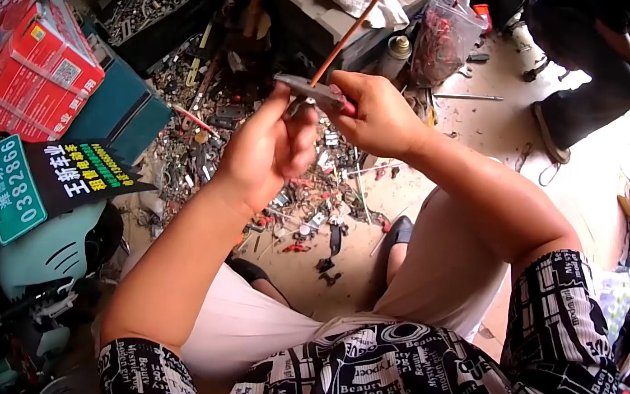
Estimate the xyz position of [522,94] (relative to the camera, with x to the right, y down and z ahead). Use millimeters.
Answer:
(757, -342, 749)

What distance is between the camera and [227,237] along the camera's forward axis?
25.5 cm

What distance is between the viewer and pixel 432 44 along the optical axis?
0.560 meters

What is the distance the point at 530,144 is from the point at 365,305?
2.534 feet

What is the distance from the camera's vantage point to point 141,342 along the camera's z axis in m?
0.206

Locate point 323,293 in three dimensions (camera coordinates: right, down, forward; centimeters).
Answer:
(2.2, 25.1, 69.2)

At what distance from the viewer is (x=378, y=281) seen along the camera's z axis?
0.701m

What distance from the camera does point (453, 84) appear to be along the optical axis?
0.740 metres

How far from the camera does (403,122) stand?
10.67 inches

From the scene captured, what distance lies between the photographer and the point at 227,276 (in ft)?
1.297

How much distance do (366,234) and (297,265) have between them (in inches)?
7.57

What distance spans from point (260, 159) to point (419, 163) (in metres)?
0.164

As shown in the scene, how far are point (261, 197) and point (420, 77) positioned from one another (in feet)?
2.087

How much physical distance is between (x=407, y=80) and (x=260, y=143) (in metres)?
0.644

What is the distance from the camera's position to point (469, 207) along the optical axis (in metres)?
0.273

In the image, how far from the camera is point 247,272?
65.5 centimetres

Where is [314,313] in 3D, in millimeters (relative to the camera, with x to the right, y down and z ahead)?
(0, 307, 689)

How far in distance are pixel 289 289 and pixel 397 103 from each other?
0.562m
